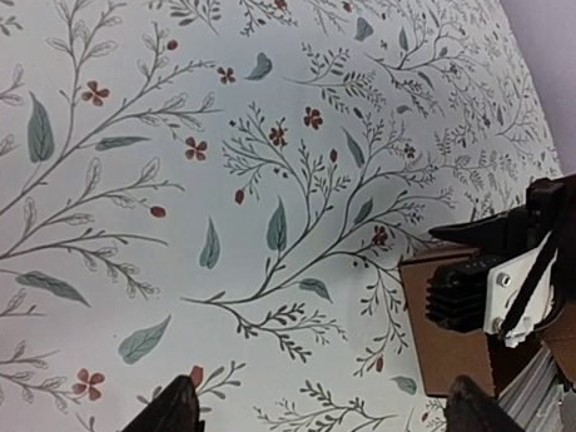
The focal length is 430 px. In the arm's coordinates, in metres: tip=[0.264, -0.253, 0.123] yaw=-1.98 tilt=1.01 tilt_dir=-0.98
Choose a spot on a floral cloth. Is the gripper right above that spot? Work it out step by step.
Floral cloth: pixel (213, 100)
Where the gripper would land: (153, 360)
Error right in the picture ≈ 0.019 m
Error up in the picture ≈ 0.145 m
Picture right, in the arm's axes = (cos(yaw), sin(yaw)) = (cos(-1.98), sin(-1.98)) = (-0.398, -0.917)
Picture up, in the arm's axes = (-sin(yaw), cos(yaw)) = (0.917, -0.398)
Move = error right * picture right + error up * picture up = 0.019 * (-0.398, -0.917) + 0.145 * (0.917, -0.398) = (0.125, -0.075) m
Target = tip + move = (0.264, -0.253) + (0.125, -0.075) = (0.389, -0.328) m
Length of the move = sqrt(0.125^2 + (-0.075)^2) = 0.146 m
Lined up (within 0.02 m)? 0.146 >= 0.02, so no
